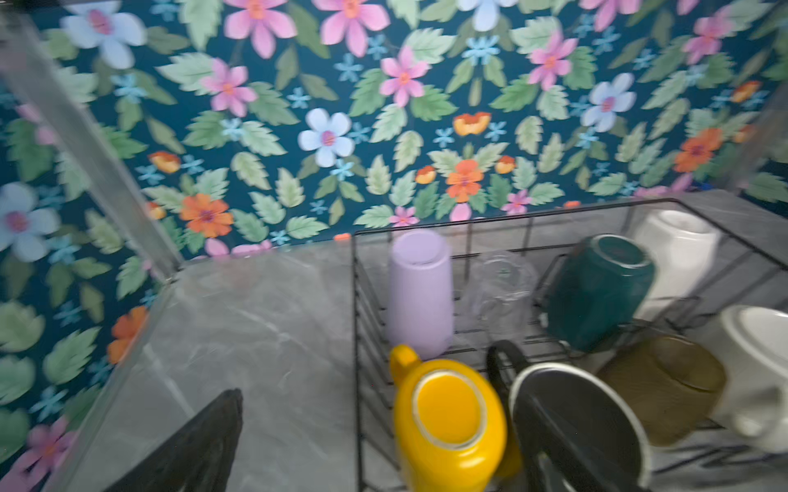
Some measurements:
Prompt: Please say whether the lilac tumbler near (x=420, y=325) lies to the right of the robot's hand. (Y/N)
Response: Y.

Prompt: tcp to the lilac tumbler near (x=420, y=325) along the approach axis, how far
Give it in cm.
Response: ~17.1cm.

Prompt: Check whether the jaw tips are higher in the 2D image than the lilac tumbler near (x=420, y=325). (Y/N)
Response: N.

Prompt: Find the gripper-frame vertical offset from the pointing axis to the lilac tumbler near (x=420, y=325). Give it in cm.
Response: 11.6cm down.

